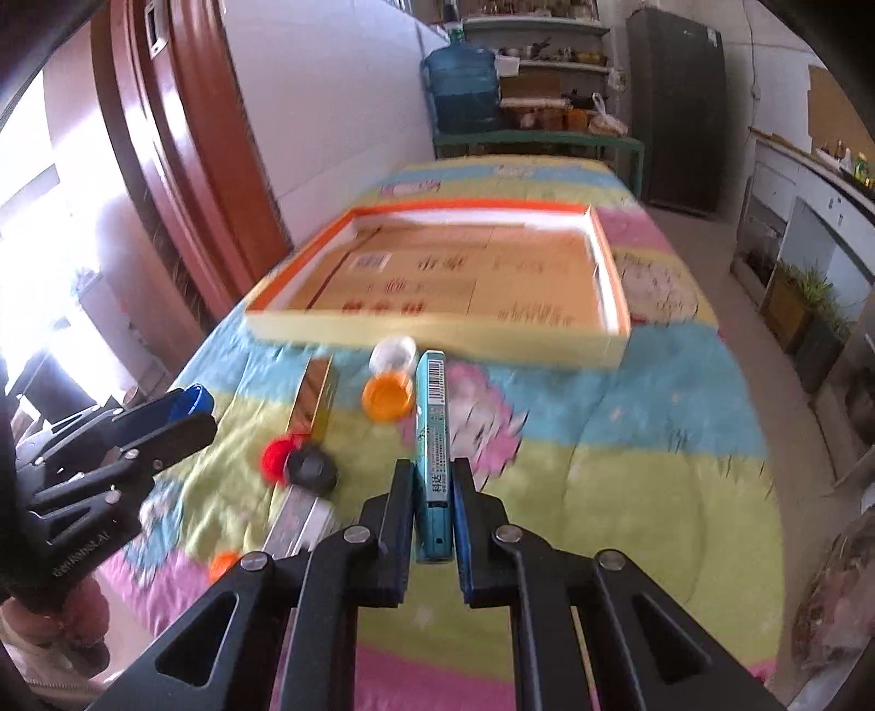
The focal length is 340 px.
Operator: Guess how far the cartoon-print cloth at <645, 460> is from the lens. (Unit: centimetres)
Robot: 15.6 cm
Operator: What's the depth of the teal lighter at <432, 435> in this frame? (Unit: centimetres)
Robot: 12.5 cm
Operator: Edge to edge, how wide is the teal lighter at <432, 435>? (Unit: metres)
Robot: 0.013 m
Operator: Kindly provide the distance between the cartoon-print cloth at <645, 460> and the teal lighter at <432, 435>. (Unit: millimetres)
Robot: 123 mm
